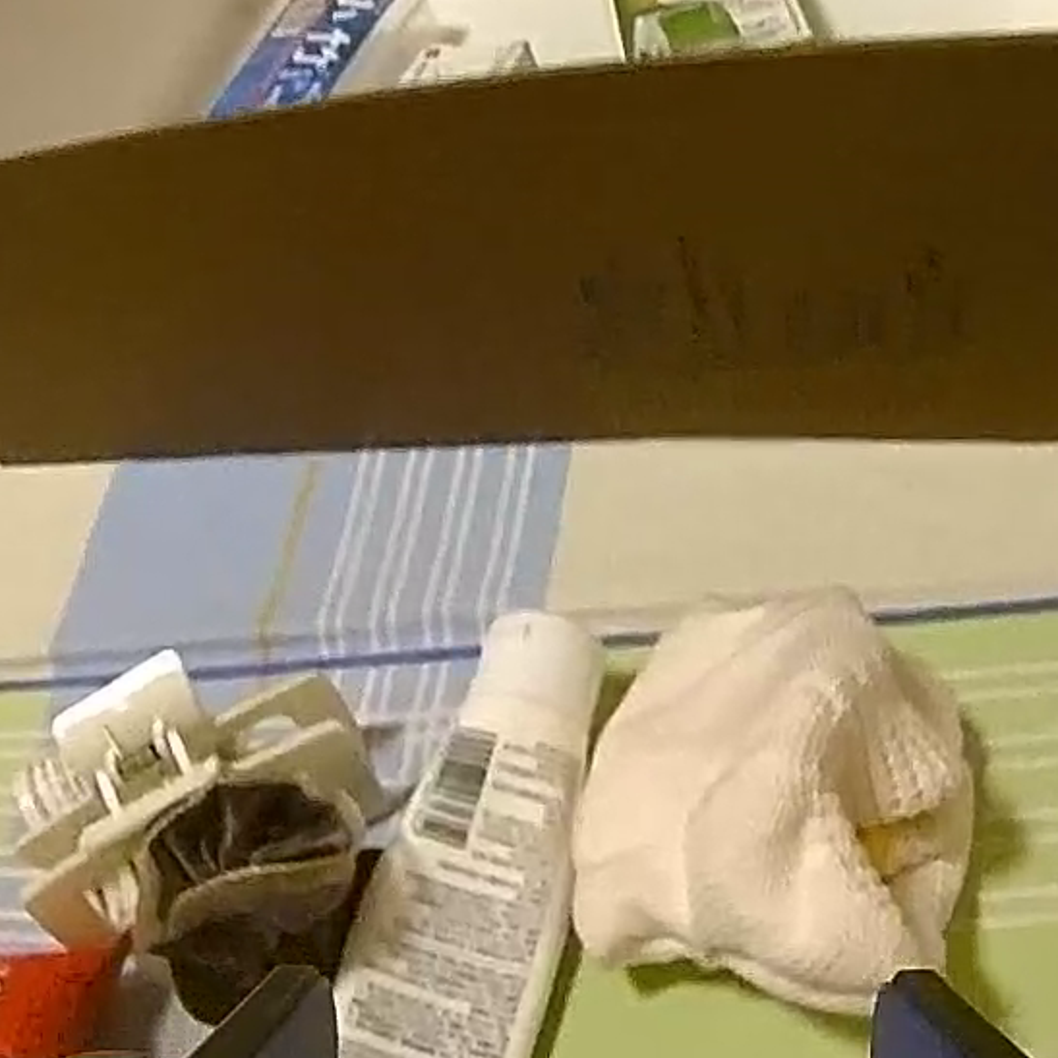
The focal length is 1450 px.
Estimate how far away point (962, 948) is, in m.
0.280
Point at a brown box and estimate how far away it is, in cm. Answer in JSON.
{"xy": [871, 227], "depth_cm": 28.7}
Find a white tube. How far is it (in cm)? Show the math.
Position in the image: (451, 960)
Edges: (362, 907), (560, 960)
Size in the image = √((560 - 362)² + (960 - 907)²) = 205 px
True size ≈ 4.2 cm
Depth = focal length × true size / size in the image = 1450 × 4.2 / 205 = 29.7 cm
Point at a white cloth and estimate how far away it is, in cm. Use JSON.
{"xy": [774, 821], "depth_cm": 24.5}
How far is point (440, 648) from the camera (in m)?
0.355
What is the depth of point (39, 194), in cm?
31.8
